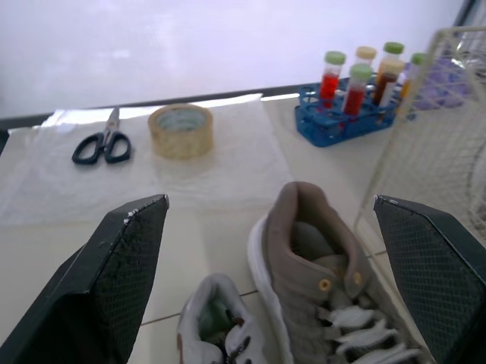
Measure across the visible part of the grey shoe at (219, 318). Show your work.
True size ~ 5.6 cm
Opposite edges: (180, 318), (254, 318)
Apparent size = 254 - 180 = 74 px
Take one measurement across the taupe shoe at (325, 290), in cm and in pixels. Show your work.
True size ~ 8.8 cm
Opposite edges: (272, 322), (369, 265)
Apparent size = sqrt((369 - 272)**2 + (322 - 265)**2) = 113 px
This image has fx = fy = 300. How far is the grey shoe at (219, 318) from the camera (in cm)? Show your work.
Distance from the camera = focal length * true size / apparent size = 300 * 5.6 / 74 = 22.7 cm
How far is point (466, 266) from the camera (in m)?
0.060
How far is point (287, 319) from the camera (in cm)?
21.8
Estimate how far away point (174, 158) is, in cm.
44.4
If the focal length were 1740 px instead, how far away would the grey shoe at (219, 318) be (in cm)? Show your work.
Distance from the camera = focal length * true size / apparent size = 1740 * 5.6 / 74 = 131.7 cm
